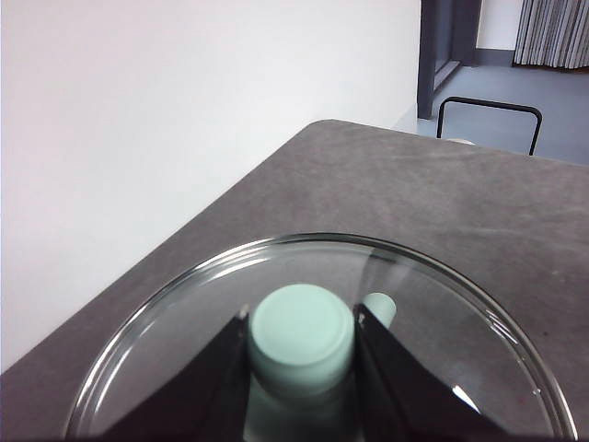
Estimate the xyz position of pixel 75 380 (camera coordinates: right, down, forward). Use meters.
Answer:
(-0.261, 0.184, 0.485)

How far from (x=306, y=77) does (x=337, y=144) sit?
0.151 meters

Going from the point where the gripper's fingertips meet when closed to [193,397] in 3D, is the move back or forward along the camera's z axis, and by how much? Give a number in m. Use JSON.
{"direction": "back", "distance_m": 0.046}

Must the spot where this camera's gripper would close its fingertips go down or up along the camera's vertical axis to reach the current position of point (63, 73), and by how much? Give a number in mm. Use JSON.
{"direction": "up", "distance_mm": 193}

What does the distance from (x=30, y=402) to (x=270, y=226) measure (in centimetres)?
37.2

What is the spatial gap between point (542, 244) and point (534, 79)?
8.465 ft

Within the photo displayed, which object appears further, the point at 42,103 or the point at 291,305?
the point at 42,103

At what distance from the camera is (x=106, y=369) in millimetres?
153

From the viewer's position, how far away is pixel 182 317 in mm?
172

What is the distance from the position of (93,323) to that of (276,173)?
389mm

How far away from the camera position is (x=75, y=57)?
18.38 inches

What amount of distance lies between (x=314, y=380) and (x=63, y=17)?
1.626ft

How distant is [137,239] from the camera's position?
2.034ft

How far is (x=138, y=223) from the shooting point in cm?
61.2

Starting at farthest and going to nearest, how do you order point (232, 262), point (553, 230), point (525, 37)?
point (525, 37) > point (553, 230) > point (232, 262)

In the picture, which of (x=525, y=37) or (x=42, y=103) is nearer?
(x=42, y=103)

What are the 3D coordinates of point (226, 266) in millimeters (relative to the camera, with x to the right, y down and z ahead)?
(-34, 20, 188)

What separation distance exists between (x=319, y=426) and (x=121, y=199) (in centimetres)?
53.5

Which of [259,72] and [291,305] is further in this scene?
[259,72]

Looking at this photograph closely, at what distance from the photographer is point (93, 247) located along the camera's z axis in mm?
561

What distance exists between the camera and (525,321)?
1.583ft

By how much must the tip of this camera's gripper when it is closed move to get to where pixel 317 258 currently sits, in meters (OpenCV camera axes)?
(0.006, -0.013, 0.069)

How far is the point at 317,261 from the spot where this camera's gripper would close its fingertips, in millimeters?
70

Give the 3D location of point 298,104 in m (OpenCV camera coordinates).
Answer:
(-0.006, -0.240, 0.857)

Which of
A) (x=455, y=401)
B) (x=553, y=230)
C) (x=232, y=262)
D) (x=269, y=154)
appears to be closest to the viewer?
(x=455, y=401)

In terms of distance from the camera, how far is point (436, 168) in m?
0.737

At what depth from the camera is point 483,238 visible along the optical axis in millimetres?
593
